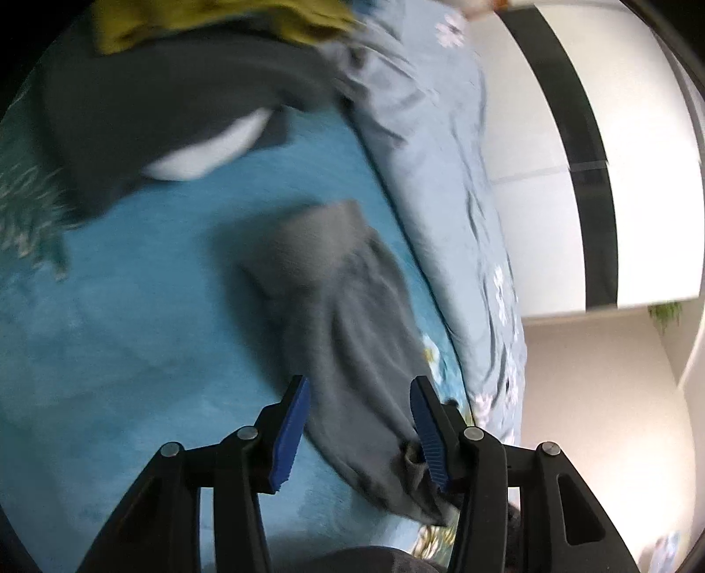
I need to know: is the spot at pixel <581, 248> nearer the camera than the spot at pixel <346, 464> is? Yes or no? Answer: no
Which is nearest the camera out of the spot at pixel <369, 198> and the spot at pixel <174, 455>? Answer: the spot at pixel <174, 455>
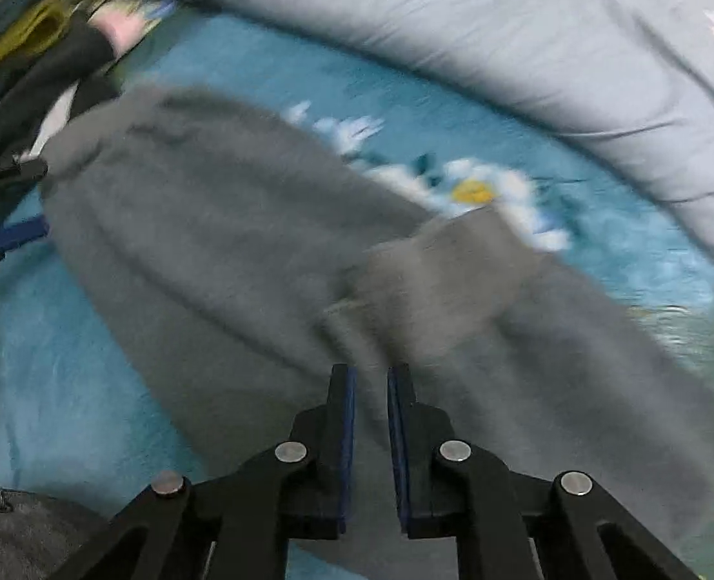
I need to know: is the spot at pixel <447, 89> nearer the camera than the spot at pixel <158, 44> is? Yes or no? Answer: yes
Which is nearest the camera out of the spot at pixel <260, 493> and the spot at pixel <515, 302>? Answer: the spot at pixel <260, 493>
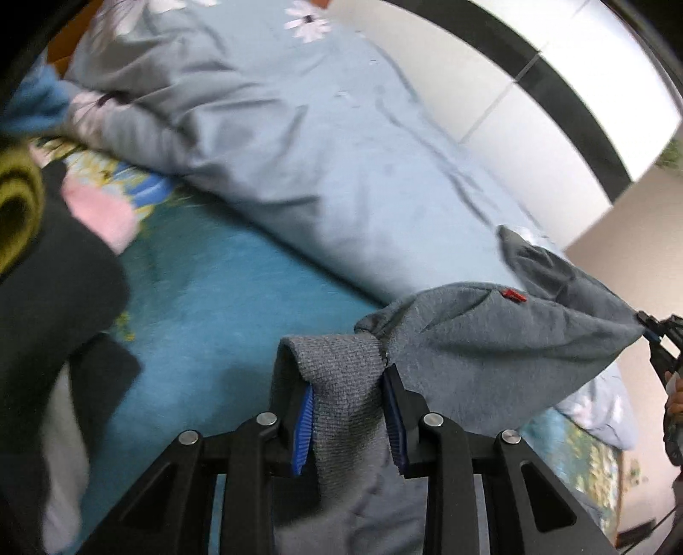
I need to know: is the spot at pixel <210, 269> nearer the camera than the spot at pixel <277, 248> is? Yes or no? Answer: yes
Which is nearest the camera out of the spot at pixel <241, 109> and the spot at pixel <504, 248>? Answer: the spot at pixel <241, 109>
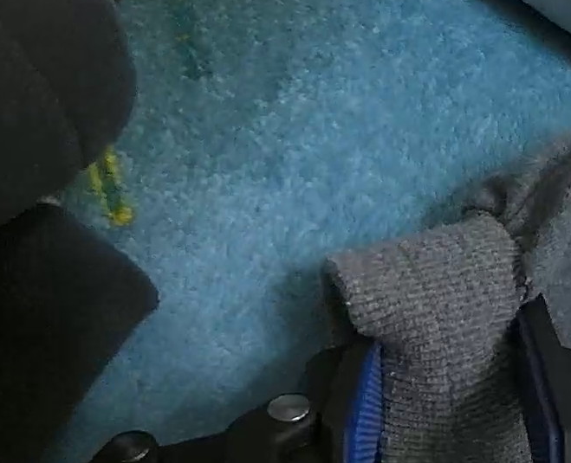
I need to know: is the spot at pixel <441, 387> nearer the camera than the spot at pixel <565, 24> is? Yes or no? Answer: yes
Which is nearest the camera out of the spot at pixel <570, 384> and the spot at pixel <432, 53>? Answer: the spot at pixel <570, 384>
